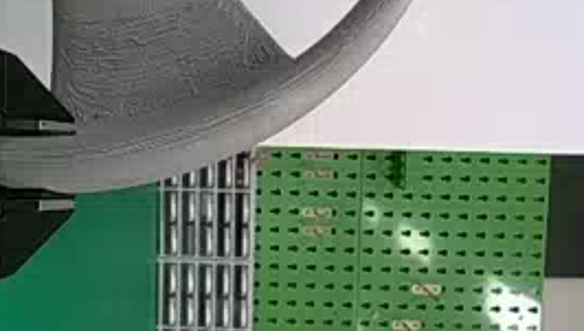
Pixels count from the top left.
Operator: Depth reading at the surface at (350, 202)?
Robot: 1260 mm
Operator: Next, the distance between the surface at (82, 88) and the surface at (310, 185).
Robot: 1117 mm
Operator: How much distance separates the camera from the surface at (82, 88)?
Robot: 145 mm
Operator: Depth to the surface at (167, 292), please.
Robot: 1087 mm
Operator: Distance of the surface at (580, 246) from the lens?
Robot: 1365 mm
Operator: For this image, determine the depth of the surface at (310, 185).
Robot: 1254 mm
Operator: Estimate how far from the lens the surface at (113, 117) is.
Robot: 144 mm
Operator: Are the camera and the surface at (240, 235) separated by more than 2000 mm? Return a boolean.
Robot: False
